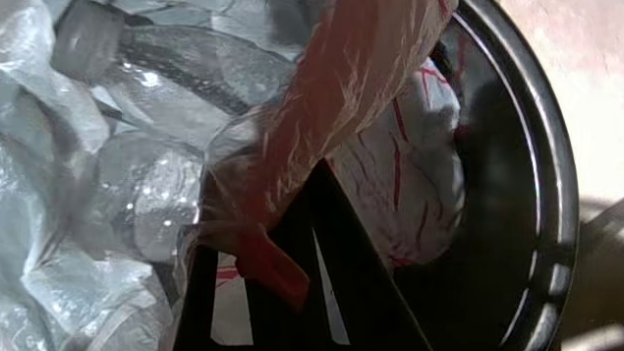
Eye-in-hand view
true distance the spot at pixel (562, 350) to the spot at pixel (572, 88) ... 20.1cm.
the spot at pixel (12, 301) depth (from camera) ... 21.8cm.
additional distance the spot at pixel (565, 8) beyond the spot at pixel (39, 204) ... 27.3cm.
